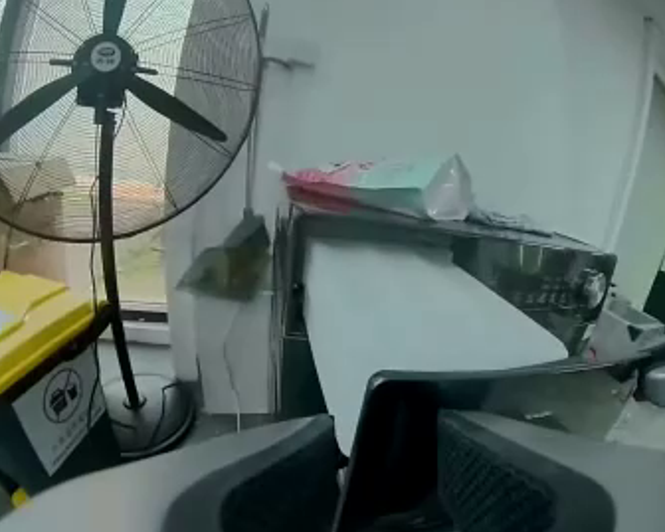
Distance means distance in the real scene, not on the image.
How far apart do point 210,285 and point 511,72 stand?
4.566 ft

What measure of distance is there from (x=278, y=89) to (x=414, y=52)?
49.6cm

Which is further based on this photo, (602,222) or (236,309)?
(602,222)

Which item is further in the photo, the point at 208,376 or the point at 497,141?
the point at 497,141

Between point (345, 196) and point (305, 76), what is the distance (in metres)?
0.721

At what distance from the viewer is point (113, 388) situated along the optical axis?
37.91 inches

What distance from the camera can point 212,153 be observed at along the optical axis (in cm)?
75.8

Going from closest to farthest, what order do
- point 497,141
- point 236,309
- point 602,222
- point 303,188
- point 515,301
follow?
1. point 515,301
2. point 303,188
3. point 236,309
4. point 497,141
5. point 602,222

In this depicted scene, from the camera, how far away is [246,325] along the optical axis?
2.916ft

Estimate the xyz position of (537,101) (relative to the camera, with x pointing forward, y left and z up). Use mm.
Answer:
(1049, -888, 751)

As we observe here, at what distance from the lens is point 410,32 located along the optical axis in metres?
0.871

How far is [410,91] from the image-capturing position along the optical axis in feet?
3.115

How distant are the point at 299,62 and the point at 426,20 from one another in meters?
0.488

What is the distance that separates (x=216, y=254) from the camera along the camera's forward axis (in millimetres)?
924

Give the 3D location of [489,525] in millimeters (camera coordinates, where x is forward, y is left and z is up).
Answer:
(55, -38, -67)

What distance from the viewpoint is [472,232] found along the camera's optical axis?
31.4 centimetres

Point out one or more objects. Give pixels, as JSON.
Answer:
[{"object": "drawer", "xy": [404, 307]}]

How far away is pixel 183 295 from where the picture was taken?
3.308 ft
